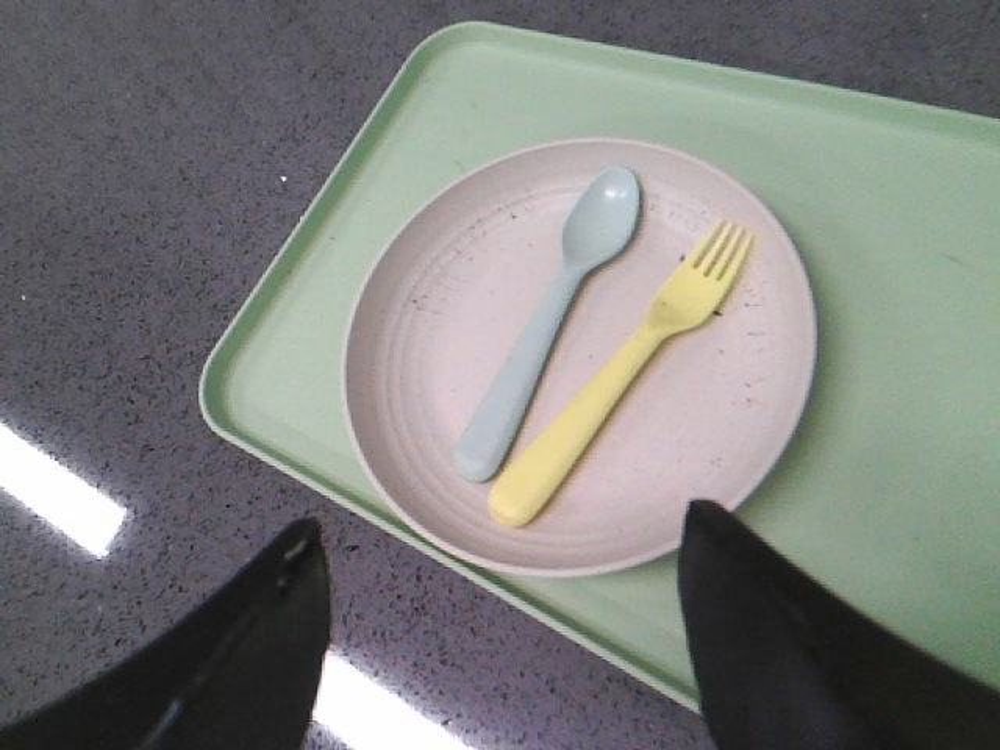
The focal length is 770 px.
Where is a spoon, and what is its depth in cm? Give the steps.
Pixel: (599, 230)
Endpoints: (464, 476), (630, 171)
Span in the image = sqrt((630 - 464)^2 + (476 - 171)^2) = 347 px
Actual span: about 15.8 cm
Depth = focal length * actual span / span in the image = 770 * 15.8 / 347 = 35.1 cm
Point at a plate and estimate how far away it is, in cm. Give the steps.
Pixel: (707, 421)
Endpoints: (380, 493), (775, 219)
Span in the image = sqrt((775 - 380)^2 + (493 - 219)^2) = 481 px
Actual span: about 19.9 cm
Depth = focal length * actual span / span in the image = 770 * 19.9 / 481 = 31.9 cm
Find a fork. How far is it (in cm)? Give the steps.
Pixel: (696, 288)
Endpoints: (495, 519), (748, 229)
Span in the image = sqrt((748 - 495)^2 + (519 - 229)^2) = 385 px
Actual span: about 16.6 cm
Depth = focal length * actual span / span in the image = 770 * 16.6 / 385 = 33.2 cm
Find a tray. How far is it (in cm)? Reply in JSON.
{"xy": [877, 499], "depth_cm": 28.5}
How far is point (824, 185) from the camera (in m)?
0.342
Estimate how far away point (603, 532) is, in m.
0.305
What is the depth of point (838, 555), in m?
0.281
